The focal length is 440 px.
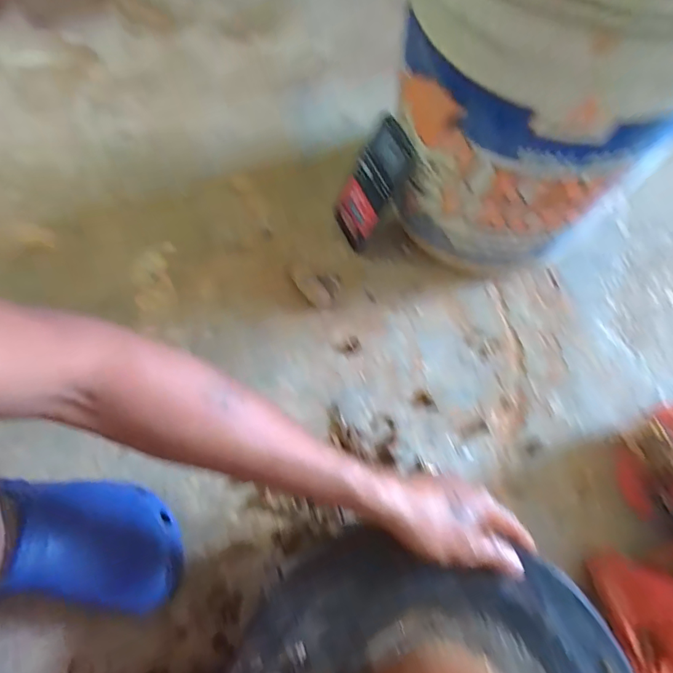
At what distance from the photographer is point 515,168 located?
0.394m

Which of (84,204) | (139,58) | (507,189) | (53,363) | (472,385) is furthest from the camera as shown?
(139,58)

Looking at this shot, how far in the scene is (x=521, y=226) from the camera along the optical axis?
479 mm

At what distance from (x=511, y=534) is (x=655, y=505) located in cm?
18.3

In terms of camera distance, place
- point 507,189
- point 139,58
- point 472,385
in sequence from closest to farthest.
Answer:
1. point 507,189
2. point 472,385
3. point 139,58

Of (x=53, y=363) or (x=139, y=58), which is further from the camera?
(x=139, y=58)

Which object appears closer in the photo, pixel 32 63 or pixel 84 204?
pixel 84 204

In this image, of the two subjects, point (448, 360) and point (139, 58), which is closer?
point (448, 360)

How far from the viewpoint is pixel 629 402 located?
1.707 feet

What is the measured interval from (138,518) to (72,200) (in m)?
0.451

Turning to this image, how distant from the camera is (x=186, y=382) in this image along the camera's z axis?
11.50 inches

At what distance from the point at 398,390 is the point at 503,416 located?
128 mm

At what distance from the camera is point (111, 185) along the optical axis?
2.088ft

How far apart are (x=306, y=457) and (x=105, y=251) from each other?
17.86 inches

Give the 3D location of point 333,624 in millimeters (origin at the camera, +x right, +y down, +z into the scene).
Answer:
(-2, 244, 376)

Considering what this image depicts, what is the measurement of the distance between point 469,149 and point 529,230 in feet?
0.436

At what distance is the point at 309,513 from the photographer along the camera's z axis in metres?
0.477

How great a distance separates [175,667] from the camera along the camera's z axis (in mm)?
437

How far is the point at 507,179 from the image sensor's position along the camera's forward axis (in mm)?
407

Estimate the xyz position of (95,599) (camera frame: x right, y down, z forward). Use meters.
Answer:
(-0.217, 0.237, 0.401)

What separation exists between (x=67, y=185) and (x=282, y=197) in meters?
0.313

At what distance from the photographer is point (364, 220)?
0.554m

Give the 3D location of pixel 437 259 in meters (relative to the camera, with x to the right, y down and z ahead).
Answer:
(0.128, -0.097, 0.562)
